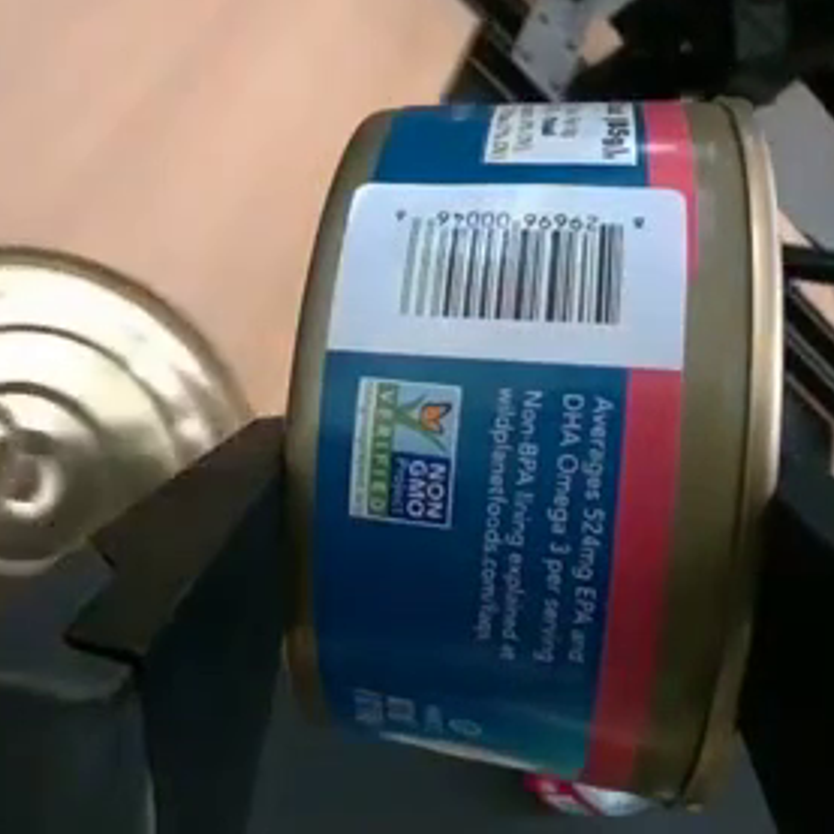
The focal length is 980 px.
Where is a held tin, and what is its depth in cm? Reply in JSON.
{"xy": [528, 450], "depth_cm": 8.6}
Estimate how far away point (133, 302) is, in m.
0.18
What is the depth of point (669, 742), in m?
0.09
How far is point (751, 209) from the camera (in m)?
0.09
